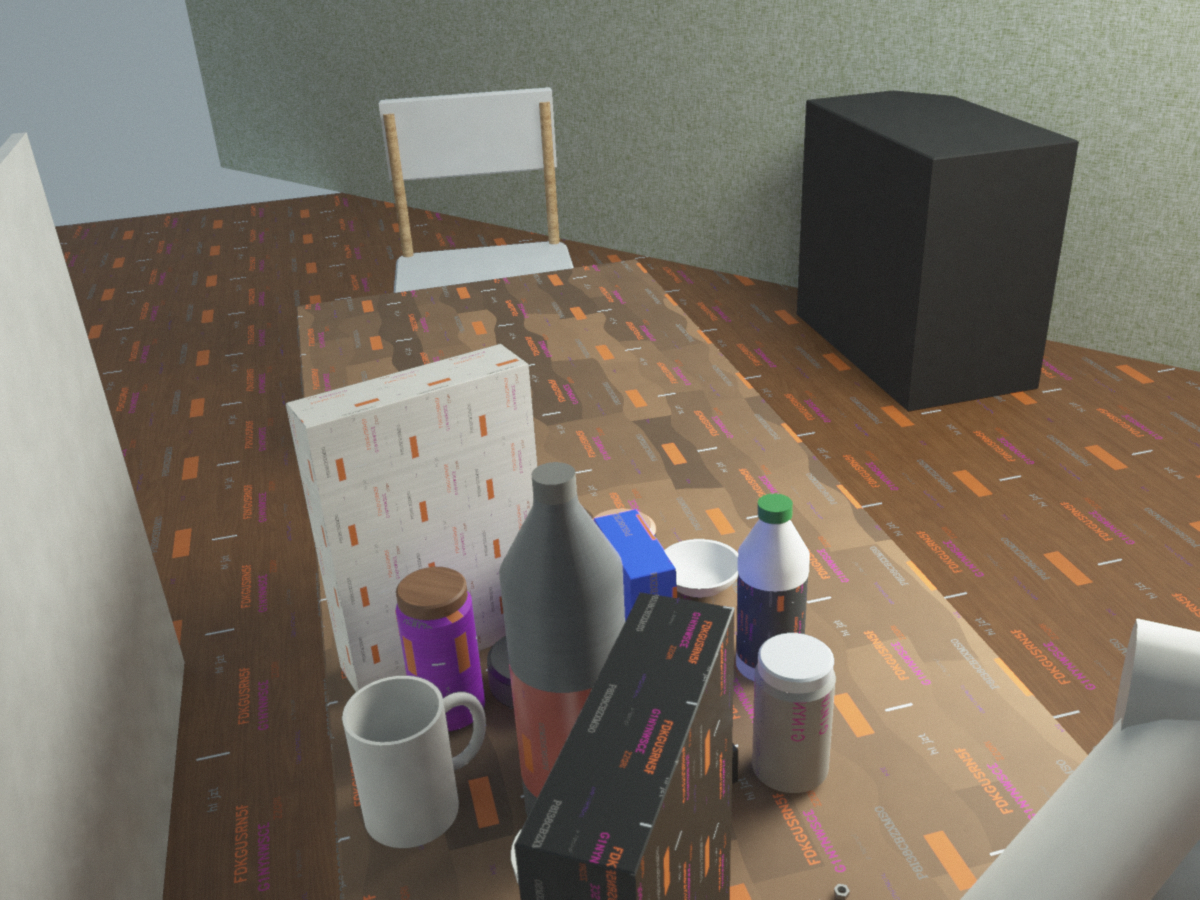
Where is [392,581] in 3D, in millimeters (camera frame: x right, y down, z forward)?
(-185, 117, 983)

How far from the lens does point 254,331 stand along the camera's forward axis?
3.659m

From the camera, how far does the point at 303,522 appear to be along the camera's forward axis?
2.613 m

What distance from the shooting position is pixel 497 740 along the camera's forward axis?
965mm

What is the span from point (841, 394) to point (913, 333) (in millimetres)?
294

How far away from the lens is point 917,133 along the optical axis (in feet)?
9.272

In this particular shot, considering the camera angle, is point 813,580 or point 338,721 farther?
point 813,580

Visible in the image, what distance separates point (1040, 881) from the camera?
0.559 metres

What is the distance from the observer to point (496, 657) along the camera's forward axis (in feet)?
3.308

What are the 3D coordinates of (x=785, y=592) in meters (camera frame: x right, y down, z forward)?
(0.161, 0.124, 0.960)

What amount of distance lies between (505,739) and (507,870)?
5.53 inches

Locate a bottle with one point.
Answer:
(770, 581)

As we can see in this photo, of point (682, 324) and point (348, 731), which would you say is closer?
point (348, 731)

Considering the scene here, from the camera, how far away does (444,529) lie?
990 millimetres

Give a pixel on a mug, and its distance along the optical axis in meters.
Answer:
(412, 766), 0.829 meters

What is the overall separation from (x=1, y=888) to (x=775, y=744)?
0.779 m

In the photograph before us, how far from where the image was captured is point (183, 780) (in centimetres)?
190.5

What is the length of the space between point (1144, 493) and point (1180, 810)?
219.7cm
